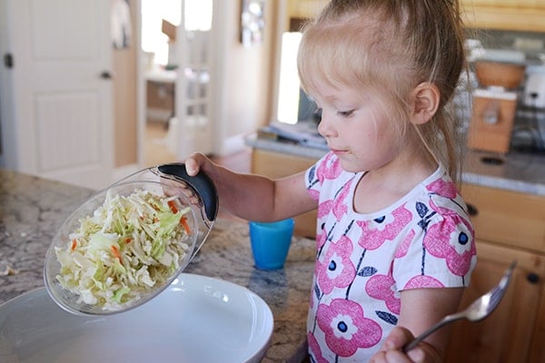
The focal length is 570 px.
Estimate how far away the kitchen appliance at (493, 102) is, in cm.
211.5
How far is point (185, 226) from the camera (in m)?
0.775
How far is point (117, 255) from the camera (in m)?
0.704
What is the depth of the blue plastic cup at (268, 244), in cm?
102.6
